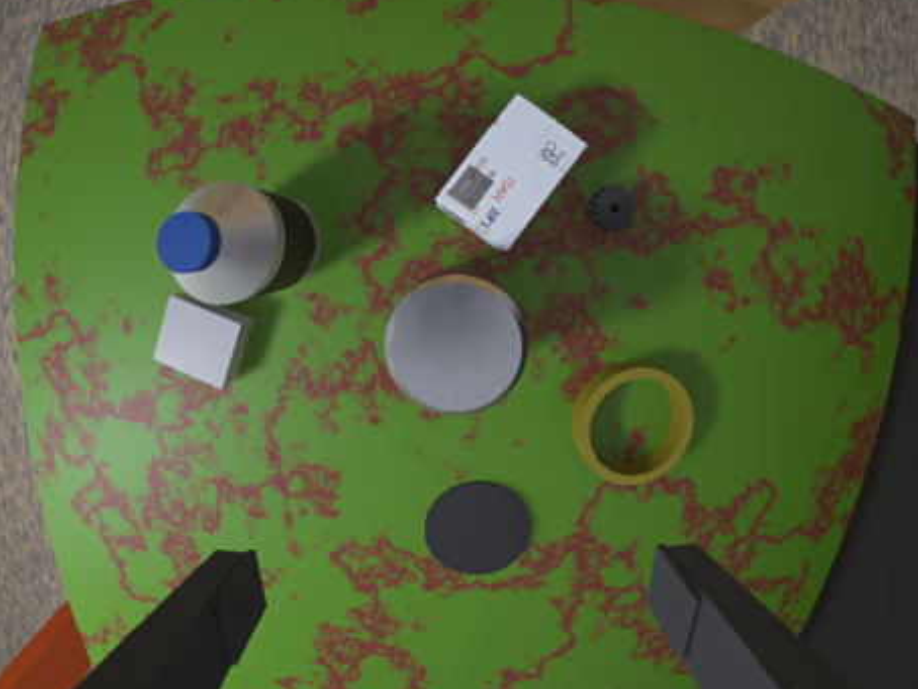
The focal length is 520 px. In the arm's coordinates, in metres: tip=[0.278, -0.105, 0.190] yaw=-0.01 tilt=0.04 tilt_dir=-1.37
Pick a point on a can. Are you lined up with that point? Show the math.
Can: pixel (455, 344)
Where the gripper would land: (450, 376)
Offset right in the image ~ 0.003 m
Offset up in the image ~ 0.016 m
Image right, in the arm's axes = (cos(yaw), sin(yaw)) = (cos(-0.01), sin(-0.01)) = (1.000, -0.010)
Image up, in the arm's axes = (-sin(yaw), cos(yaw)) = (0.010, 1.000)
Move = offset right * image right + offset up * image up = 0.003 * (1.000, -0.010) + 0.016 * (0.010, 1.000) = (0.003, 0.016) m
New position = tip + move = (0.278, -0.105) + (0.003, 0.016) = (0.281, -0.089) m
Length of the move = sqrt(0.003**2 + 0.016**2) = 0.016 m
Lined up (within 0.02 m)? 0.016 < 0.02, so yes
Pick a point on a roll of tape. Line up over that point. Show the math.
Roll of tape: pixel (662, 451)
Where the gripper would land: (450, 376)
Offset right in the image ~ 0.166 m
Offset up in the image ~ -0.086 m
Image right, in the arm's axes = (cos(yaw), sin(yaw)) = (cos(-0.01), sin(-0.01)) = (1.000, -0.010)
Image up, in the arm's axes = (-sin(yaw), cos(yaw)) = (0.010, 1.000)
Move = offset right * image right + offset up * image up = 0.166 * (1.000, -0.010) + (-0.086) * (0.010, 1.000) = (0.165, -0.088) m
New position = tip + move = (0.278, -0.105) + (0.165, -0.088) = (0.443, -0.193) m
Length of the move = sqrt(0.165**2 + (-0.088)**2) = 0.187 m
Lined up before moving (within 0.02 m)? 0.187 >= 0.02, so no
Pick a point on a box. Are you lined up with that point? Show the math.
Box: pixel (510, 172)
Where the gripper would land: (450, 376)
Offset right in the image ~ 0.037 m
Offset up in the image ~ 0.111 m
Image right, in the arm's axes = (cos(yaw), sin(yaw)) = (cos(-0.01), sin(-0.01)) = (1.000, -0.010)
Image up, in the arm's axes = (-sin(yaw), cos(yaw)) = (0.010, 1.000)
Move = offset right * image right + offset up * image up = 0.037 * (1.000, -0.010) + 0.111 * (0.010, 1.000) = (0.038, 0.111) m
New position = tip + move = (0.278, -0.105) + (0.038, 0.111) = (0.316, 0.006) m
Length of the move = sqrt(0.038**2 + 0.111**2) = 0.117 m
Lined up (within 0.02 m)? 0.117 >= 0.02, so no
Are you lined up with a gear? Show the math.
Gear: pixel (617, 213)
Where the gripper would land: (450, 376)
Offset right in the image ~ 0.117 m
Offset up in the image ~ 0.093 m
Image right, in the arm's axes = (cos(yaw), sin(yaw)) = (cos(-0.01), sin(-0.01)) = (1.000, -0.010)
Image up, in the arm's axes = (-sin(yaw), cos(yaw)) = (0.010, 1.000)
Move = offset right * image right + offset up * image up = 0.117 * (1.000, -0.010) + 0.093 * (0.010, 1.000) = (0.118, 0.092) m
New position = tip + move = (0.278, -0.105) + (0.118, 0.092) = (0.396, -0.013) m
Length of the move = sqrt(0.118**2 + 0.092**2) = 0.150 m
Lined up (within 0.02 m)? 0.150 >= 0.02, so no
